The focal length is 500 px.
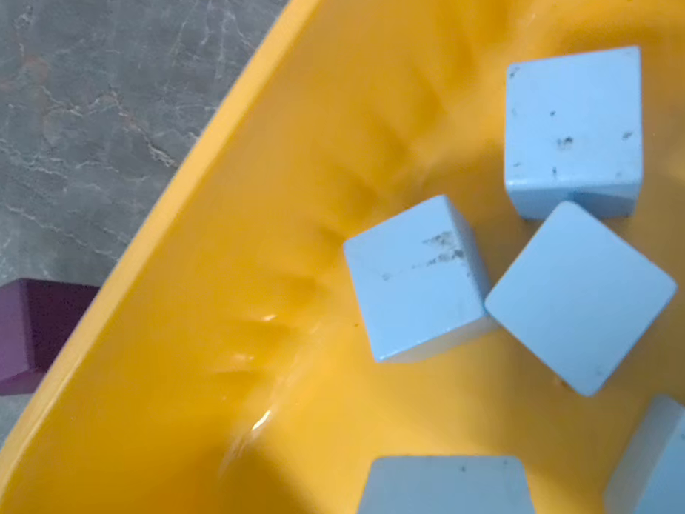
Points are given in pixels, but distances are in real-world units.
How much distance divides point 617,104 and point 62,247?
204 millimetres

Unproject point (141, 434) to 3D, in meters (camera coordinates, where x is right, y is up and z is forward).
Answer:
(-0.049, -0.042, 0.136)

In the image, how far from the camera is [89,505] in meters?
0.132

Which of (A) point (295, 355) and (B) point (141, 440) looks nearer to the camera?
(B) point (141, 440)

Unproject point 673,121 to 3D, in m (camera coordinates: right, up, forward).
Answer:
(0.089, 0.034, 0.120)

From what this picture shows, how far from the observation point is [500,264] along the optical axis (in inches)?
5.37

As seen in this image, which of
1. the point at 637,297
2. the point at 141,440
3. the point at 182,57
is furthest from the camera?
the point at 182,57

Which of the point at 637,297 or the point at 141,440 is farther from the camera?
the point at 141,440

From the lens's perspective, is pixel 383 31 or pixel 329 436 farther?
pixel 329 436

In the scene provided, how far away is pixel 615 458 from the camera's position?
11.6 centimetres

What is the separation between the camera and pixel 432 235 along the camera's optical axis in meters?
0.117

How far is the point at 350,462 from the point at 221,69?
13.8cm

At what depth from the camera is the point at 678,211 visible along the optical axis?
0.117 m

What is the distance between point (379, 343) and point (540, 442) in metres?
0.052

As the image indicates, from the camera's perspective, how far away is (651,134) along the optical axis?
12.2 cm

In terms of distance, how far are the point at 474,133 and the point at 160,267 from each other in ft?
0.298

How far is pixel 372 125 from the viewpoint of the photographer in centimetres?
12.9

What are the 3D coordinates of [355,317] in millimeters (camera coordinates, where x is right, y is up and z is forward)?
(5, -17, 154)

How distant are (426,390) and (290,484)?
51mm

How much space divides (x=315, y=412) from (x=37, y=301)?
96 mm

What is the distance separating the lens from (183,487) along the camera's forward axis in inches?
6.01

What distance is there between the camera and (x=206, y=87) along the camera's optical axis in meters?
0.198

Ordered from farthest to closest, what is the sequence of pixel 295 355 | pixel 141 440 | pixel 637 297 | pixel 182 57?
pixel 182 57
pixel 295 355
pixel 141 440
pixel 637 297
